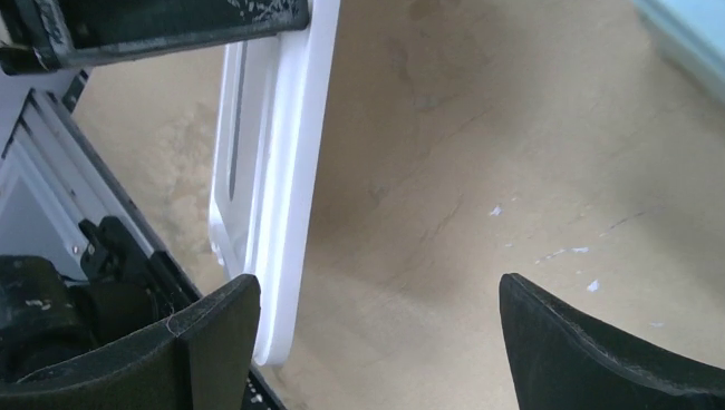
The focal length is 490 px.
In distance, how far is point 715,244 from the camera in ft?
0.784

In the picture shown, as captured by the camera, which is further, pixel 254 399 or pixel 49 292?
pixel 254 399

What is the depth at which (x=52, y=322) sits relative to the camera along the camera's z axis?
1.088 feet

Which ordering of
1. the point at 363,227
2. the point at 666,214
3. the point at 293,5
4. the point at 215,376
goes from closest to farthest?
1. the point at 215,376
2. the point at 293,5
3. the point at 666,214
4. the point at 363,227

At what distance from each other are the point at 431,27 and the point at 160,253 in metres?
0.307

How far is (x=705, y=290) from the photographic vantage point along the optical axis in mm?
240

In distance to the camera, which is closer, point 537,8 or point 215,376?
point 215,376

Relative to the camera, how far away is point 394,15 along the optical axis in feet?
1.110

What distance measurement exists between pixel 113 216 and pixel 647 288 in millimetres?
456

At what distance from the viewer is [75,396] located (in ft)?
0.200

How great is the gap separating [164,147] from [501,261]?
323 mm

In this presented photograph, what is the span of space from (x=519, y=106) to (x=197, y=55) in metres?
0.286

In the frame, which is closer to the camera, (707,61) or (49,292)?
(707,61)

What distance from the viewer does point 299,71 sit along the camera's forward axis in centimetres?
19.1

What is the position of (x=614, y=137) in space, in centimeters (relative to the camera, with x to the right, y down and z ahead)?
(14.0, -3.8, 26.6)

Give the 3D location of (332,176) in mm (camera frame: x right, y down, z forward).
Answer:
(-21, -20, 360)

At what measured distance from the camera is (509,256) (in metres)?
0.293

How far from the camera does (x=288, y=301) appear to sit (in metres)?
0.211

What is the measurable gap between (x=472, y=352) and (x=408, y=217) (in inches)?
3.83

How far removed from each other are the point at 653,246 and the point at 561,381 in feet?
0.650

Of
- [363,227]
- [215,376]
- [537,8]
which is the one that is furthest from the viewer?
[363,227]

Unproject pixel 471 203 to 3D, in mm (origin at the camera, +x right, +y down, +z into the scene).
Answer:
(69, -1, 306)

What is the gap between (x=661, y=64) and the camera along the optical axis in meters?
0.255
